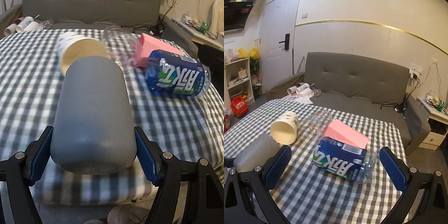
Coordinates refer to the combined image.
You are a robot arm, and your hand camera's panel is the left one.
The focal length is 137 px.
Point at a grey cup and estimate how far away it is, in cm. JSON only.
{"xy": [93, 110], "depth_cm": 9.2}
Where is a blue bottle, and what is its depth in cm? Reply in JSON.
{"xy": [178, 77], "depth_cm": 17.0}
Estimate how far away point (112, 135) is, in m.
0.082
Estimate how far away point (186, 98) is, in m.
0.210
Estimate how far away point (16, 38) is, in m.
0.319
